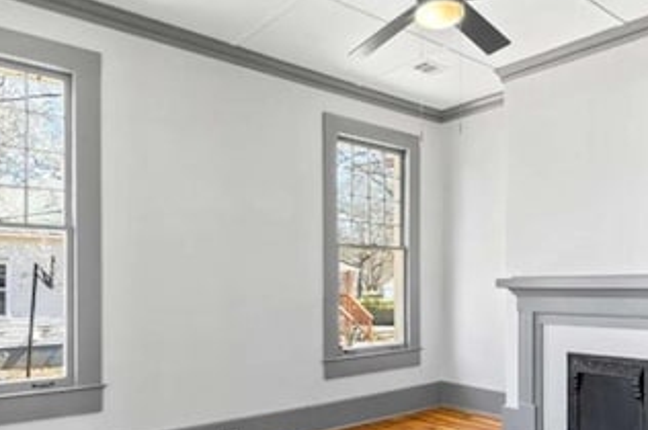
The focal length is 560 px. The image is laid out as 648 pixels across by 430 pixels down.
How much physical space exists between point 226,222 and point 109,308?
1.09 meters

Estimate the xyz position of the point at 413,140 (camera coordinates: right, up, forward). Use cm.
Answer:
(91, 72, 582)

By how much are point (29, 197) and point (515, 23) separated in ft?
11.3

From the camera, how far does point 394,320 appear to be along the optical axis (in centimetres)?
558

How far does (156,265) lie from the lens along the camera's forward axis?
12.9 ft

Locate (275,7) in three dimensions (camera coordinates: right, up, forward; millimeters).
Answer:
(-315, 1339, 3906)

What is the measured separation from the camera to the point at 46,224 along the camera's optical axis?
3540mm

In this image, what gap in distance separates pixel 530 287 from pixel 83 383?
11.1ft

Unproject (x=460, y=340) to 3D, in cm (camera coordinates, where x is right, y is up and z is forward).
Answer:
(141, -132, 562)

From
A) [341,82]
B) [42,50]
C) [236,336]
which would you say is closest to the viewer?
[42,50]

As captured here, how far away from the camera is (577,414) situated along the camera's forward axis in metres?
4.06

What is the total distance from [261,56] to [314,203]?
4.13 feet

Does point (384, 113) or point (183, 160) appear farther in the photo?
point (384, 113)

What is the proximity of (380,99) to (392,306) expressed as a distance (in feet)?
6.65

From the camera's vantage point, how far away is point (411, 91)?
549cm

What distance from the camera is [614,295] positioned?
3966 mm

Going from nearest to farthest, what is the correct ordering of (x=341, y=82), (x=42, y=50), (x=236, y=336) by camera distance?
(x=42, y=50)
(x=236, y=336)
(x=341, y=82)

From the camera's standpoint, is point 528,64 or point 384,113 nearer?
point 528,64

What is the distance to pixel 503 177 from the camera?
5351 mm

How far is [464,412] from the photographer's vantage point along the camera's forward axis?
5372 mm

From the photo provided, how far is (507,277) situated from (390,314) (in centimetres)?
133

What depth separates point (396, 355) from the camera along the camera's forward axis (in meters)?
5.35
